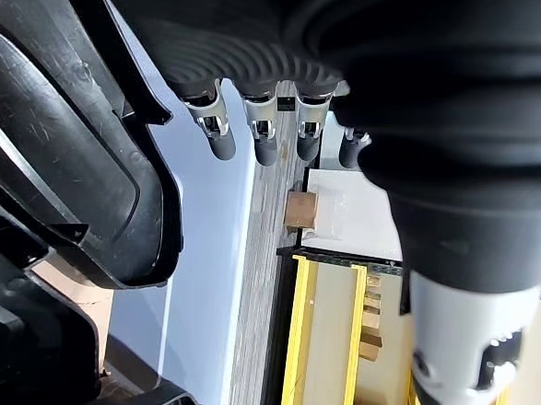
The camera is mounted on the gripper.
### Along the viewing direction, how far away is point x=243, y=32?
About 71 mm.

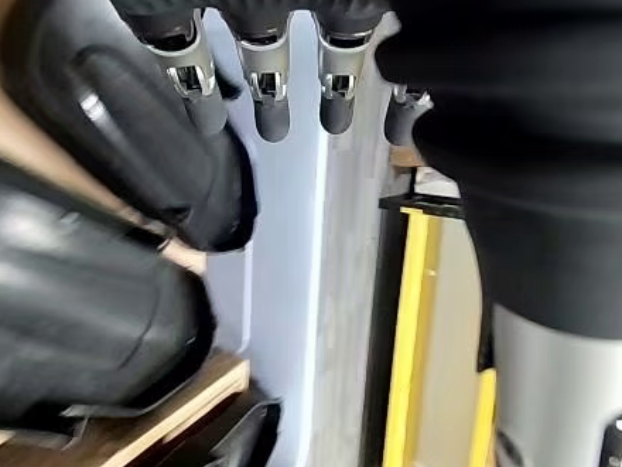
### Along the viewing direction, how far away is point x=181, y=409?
About 372 mm.

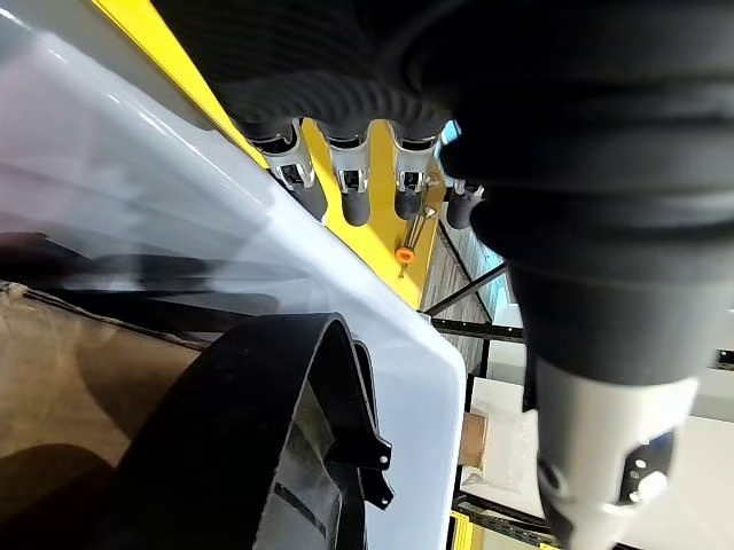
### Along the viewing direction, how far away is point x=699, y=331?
About 57 mm.

